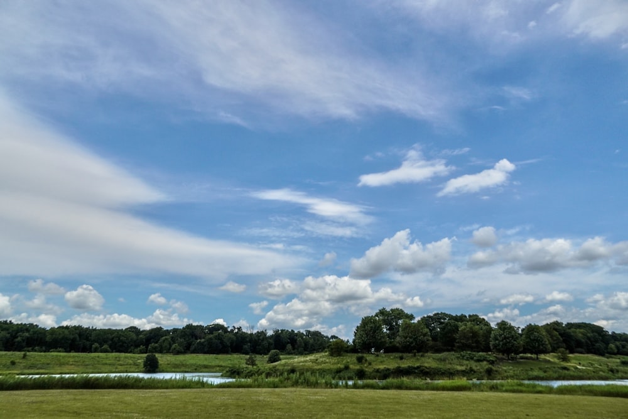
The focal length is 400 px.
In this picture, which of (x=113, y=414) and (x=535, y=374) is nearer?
(x=113, y=414)

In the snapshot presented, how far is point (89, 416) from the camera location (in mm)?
19359

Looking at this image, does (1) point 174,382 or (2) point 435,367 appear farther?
(2) point 435,367

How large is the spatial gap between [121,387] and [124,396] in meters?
9.41

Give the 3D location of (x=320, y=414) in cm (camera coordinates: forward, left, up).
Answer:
(2058, -34, -1053)

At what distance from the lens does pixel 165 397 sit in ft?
88.8

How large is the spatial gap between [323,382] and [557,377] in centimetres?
5592

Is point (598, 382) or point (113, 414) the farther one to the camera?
point (598, 382)

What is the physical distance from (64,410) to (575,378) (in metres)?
83.3

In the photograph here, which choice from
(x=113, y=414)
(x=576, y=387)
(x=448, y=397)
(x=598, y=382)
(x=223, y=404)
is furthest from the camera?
(x=598, y=382)

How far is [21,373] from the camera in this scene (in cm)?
6788

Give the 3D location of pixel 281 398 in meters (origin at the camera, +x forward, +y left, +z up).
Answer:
(27.28, 2.25, -12.89)

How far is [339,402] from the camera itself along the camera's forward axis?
1004 inches

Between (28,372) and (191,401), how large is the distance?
220 ft

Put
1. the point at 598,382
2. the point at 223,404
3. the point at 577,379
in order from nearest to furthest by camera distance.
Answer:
1. the point at 223,404
2. the point at 598,382
3. the point at 577,379

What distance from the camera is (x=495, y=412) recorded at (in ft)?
73.2

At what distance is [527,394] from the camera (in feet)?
109

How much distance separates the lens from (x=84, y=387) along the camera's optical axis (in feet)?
113

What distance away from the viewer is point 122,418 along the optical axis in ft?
61.1

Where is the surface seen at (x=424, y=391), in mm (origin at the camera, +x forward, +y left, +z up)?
(37188, -10301, -16866)

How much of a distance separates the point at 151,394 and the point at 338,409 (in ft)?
48.8

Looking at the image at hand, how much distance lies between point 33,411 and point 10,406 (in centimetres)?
267

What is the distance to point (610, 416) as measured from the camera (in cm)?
2125
